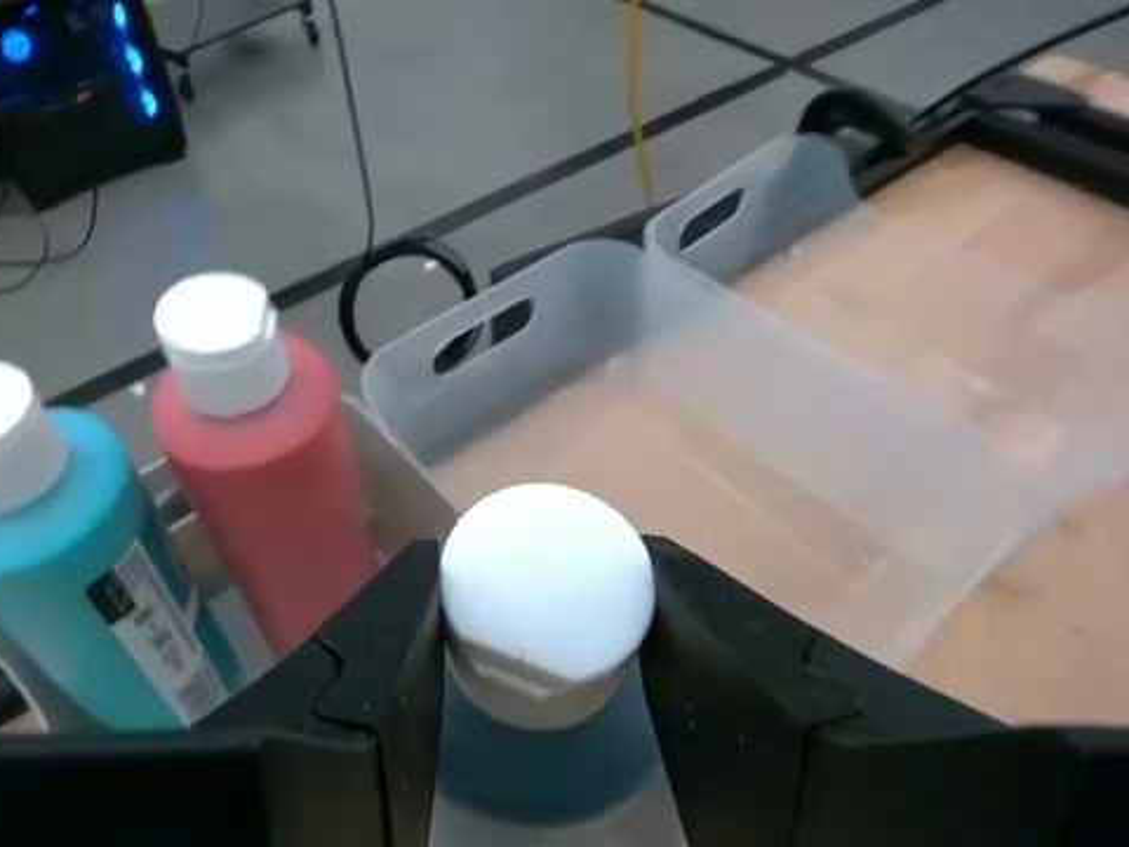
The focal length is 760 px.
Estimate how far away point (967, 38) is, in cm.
259.1
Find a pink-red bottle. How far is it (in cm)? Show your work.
Position in the image: (248, 422)
Edges: (184, 492), (340, 414)
Span in the image = √((340 − 184)² + (492 − 414)²) = 174 px
Real span ≈ 4.5 cm
Distance from the camera = focal length × real span / span in the image = 760 × 4.5 / 174 = 19.7 cm
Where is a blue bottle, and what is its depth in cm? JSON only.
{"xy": [38, 528], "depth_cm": 17.2}
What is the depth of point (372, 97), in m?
2.438
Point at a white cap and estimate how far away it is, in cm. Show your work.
Position in the image: (544, 568)
Edges: (536, 486), (562, 724)
Span in the image = √((562 − 536)² + (724 − 486)²) = 239 px
Real span ≈ 3.1 cm
Distance from the camera = focal length × real span / span in the image = 760 × 3.1 / 239 = 9.9 cm
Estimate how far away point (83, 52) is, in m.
1.944
